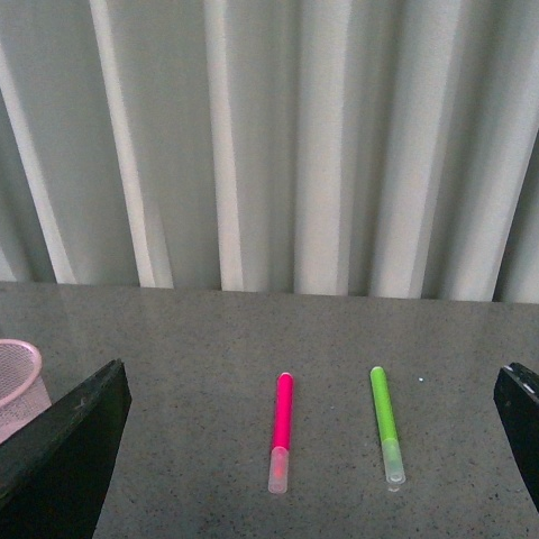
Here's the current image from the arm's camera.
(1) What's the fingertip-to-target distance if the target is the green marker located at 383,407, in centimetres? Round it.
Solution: 37
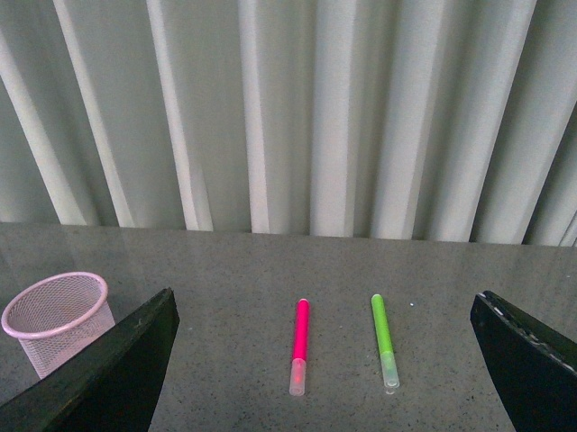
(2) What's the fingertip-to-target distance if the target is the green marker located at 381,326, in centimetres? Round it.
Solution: 37
